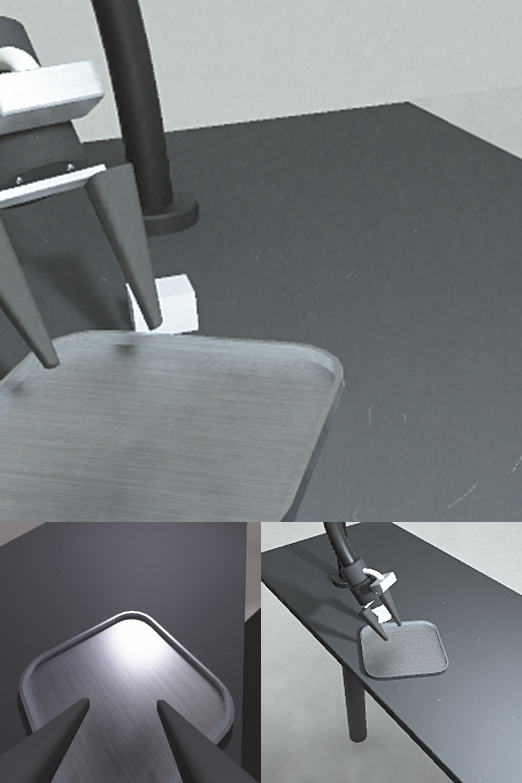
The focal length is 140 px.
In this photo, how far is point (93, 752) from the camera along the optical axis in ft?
0.502

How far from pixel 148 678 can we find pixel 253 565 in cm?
285.2

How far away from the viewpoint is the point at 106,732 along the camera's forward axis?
16.2 centimetres

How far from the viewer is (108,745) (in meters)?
0.156

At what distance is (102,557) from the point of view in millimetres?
363

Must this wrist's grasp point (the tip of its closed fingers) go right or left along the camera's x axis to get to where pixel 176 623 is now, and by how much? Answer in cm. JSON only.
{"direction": "right", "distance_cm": 9.2}

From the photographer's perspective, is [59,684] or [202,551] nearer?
[59,684]

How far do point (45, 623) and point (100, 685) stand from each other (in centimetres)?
16.2

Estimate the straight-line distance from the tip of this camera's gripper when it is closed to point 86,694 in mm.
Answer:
74

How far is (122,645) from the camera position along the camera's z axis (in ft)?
0.732

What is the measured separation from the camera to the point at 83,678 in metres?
0.196

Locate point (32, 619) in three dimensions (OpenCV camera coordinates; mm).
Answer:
(-182, -62, 254)

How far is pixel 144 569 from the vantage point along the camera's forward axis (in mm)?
338

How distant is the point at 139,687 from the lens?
0.621 feet

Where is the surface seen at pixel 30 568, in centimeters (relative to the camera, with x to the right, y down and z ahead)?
(-24.5, -20.7, 33.6)

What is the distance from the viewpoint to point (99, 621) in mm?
252

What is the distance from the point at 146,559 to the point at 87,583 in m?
0.172

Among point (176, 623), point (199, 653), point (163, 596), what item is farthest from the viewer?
point (163, 596)

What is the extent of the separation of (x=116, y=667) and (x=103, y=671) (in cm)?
2.1

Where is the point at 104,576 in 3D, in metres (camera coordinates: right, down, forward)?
(-0.062, -0.177, 0.321)

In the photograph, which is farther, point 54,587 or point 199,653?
point 54,587

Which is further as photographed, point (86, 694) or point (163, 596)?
point (163, 596)

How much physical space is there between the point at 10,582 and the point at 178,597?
1.217ft

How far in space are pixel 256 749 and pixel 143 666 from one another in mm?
679

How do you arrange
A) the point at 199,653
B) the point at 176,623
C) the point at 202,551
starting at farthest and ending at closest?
the point at 202,551 → the point at 176,623 → the point at 199,653

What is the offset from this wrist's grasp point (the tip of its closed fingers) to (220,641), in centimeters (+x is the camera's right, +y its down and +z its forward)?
(15.9, -6.9, 10.1)
